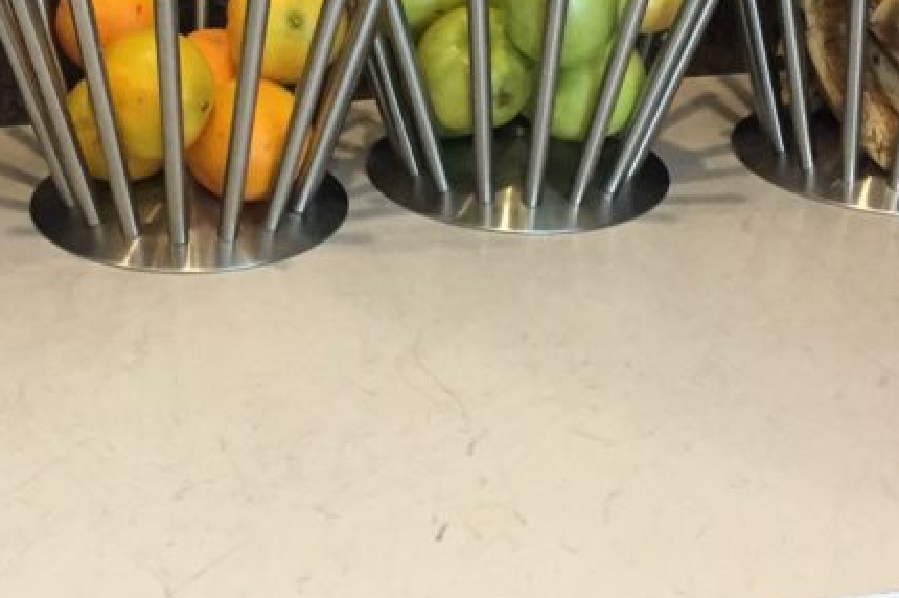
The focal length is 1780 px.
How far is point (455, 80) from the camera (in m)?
1.04
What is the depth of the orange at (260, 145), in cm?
99.8
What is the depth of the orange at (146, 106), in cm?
97.8
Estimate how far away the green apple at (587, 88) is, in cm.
105.1
